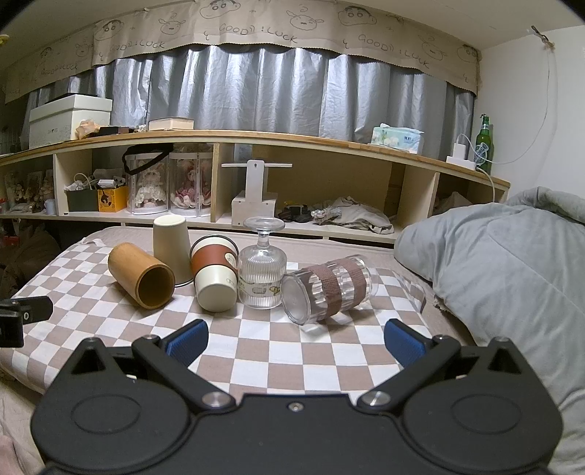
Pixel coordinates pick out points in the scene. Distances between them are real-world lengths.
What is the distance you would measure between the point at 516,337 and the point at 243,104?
3.813 feet

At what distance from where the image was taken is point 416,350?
9.6 centimetres

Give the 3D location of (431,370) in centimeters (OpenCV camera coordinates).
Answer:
(3.8, 3.3, 6.6)

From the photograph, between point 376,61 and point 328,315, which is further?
point 376,61

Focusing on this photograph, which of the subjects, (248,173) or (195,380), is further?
(248,173)

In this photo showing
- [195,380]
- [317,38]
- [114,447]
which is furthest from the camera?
[317,38]

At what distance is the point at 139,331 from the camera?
1.025 feet

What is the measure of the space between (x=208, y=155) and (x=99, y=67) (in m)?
0.876

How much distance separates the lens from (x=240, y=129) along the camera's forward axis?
1026 mm

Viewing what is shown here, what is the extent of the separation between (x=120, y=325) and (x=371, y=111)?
1.122 meters

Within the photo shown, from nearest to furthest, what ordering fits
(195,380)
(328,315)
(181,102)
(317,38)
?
(195,380) → (328,315) → (317,38) → (181,102)

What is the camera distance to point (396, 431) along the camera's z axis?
0.144 feet

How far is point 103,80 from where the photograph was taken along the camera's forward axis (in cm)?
84.1

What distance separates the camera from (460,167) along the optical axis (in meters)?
0.791

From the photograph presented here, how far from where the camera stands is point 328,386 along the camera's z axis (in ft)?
0.912

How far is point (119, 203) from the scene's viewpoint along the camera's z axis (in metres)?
0.869

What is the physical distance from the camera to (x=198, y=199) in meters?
0.857

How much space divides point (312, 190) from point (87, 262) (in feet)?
2.683

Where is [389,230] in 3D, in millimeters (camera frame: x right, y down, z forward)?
(322, -84, 930)

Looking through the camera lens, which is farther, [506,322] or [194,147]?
[194,147]

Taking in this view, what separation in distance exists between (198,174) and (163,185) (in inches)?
6.76

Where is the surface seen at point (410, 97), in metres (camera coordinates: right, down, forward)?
(0.486, -0.684, 0.973)

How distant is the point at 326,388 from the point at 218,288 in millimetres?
192
